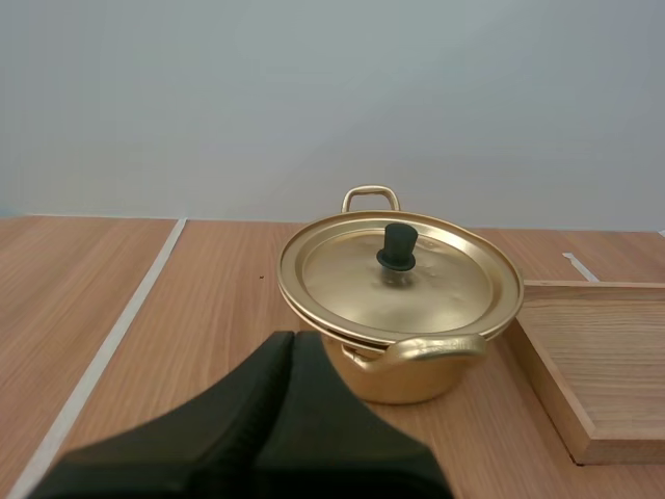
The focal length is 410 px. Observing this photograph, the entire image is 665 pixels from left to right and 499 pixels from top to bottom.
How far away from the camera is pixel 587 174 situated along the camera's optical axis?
0.48 meters

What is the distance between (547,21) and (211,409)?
18.15 inches

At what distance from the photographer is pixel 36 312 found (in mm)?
335

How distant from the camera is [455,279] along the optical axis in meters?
0.28

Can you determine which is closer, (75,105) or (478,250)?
(478,250)

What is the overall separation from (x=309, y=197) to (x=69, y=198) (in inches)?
10.91

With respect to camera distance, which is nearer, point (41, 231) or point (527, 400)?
point (527, 400)

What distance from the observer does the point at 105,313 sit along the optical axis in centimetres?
33.9

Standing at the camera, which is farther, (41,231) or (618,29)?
(41,231)

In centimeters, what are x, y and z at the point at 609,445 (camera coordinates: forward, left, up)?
(23.5, -15.9, -11.8)

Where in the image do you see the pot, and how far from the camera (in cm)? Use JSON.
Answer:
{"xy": [410, 359], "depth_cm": 19.8}

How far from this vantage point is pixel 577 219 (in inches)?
20.08

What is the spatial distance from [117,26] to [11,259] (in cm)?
25.1

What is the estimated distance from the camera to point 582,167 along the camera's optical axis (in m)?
0.47

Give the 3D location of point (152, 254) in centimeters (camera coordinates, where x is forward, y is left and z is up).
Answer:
(42.1, 19.3, -1.1)

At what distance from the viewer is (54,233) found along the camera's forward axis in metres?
0.45

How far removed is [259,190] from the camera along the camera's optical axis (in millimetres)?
471

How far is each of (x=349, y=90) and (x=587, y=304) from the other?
0.31 metres
